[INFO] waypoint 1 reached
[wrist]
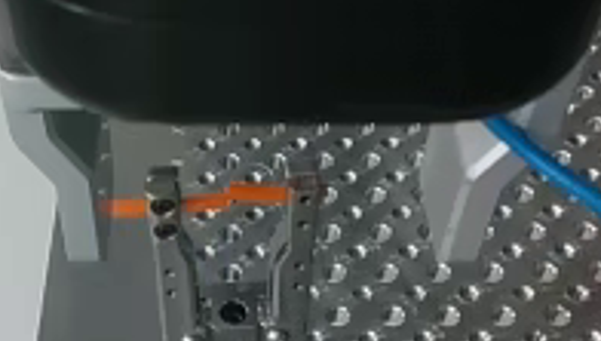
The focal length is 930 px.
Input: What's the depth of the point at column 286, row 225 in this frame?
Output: 0.179 m
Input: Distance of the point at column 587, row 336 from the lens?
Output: 0.353 m
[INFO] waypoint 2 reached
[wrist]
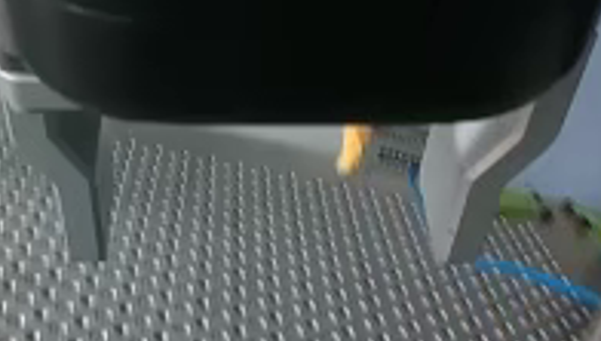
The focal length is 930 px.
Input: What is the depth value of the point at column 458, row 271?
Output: 0.610 m
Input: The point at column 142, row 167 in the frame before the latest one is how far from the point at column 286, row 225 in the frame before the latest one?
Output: 0.228 m
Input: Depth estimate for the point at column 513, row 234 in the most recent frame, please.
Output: 0.687 m
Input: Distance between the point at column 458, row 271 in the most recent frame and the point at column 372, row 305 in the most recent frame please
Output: 0.094 m
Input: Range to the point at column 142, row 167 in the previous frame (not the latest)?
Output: 0.397 m
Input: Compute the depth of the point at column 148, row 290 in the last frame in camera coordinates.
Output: 0.489 m
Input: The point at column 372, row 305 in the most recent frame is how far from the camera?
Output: 0.538 m
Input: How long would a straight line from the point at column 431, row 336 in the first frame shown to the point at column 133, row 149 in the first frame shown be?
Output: 0.151 m
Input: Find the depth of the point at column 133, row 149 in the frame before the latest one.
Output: 0.405 m
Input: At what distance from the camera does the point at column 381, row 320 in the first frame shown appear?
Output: 0.350 m
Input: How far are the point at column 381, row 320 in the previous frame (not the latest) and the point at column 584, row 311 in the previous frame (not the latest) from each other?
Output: 0.075 m
